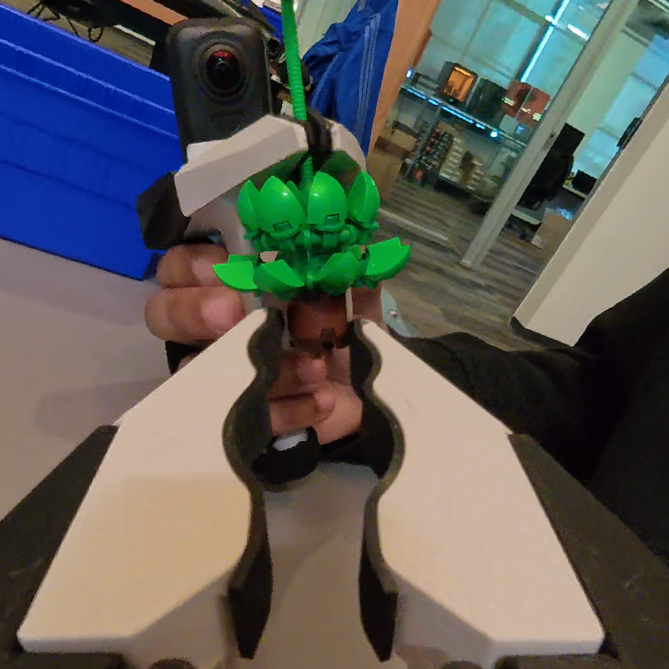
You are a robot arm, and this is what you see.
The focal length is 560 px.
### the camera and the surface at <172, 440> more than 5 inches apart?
no

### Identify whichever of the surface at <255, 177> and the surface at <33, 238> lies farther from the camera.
From the camera's viewpoint, the farther of the surface at <255, 177> and the surface at <33, 238> is the surface at <33, 238>.

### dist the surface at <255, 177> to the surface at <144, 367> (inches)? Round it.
Measured in 3D, the distance from the surface at <255, 177> to the surface at <144, 367> is 8 inches.

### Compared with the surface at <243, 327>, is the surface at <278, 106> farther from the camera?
yes

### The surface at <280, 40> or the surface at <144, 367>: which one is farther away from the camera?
Depth comparison of the surface at <280, 40> and the surface at <144, 367>: the farther is the surface at <280, 40>.

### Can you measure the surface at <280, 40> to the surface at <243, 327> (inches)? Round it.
The surface at <280, 40> and the surface at <243, 327> are 61 inches apart.

